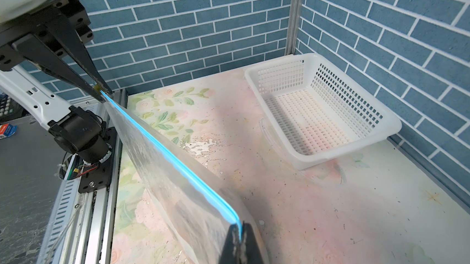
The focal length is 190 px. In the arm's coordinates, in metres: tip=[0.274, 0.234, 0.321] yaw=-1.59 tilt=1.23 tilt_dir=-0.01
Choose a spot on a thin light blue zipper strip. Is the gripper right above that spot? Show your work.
Thin light blue zipper strip: pixel (231, 215)
Where the gripper would land: (236, 234)
Gap right in the image ≈ -0.002 m
Gap up in the image ≈ 0.004 m
Image right, in the arm's axes = (cos(yaw), sin(yaw)) = (cos(-1.59), sin(-1.59)) = (-0.019, -1.000)
Image up, in the arm's axes = (-sin(yaw), cos(yaw)) = (1.000, -0.019)
Move = gap right × image right + gap up × image up = -0.002 × (-0.019, -1.000) + 0.004 × (1.000, -0.019) = (0.004, 0.002) m
Goal = tip + move = (0.274, 0.234) + (0.004, 0.002) = (0.278, 0.236) m
Length of the move = √(0.004² + 0.002²) = 0.004 m
Lined up (within 0.02 m)? 0.004 < 0.02, so yes
